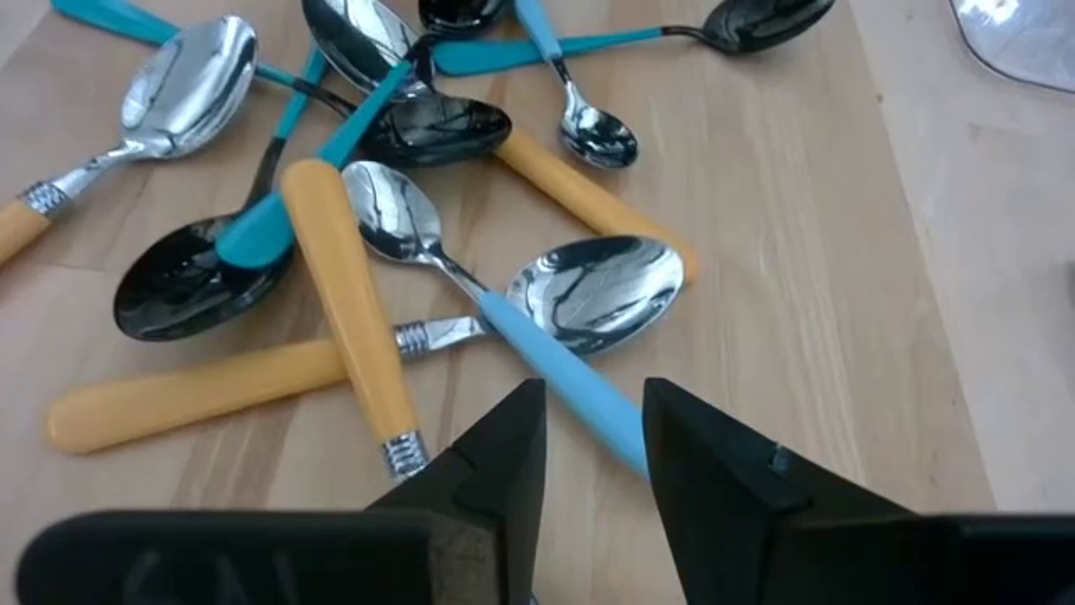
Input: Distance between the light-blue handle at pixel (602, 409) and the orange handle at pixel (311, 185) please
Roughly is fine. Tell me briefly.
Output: I get 114 mm.
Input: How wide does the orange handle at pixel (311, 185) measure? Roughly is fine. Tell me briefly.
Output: Something like 16 mm.
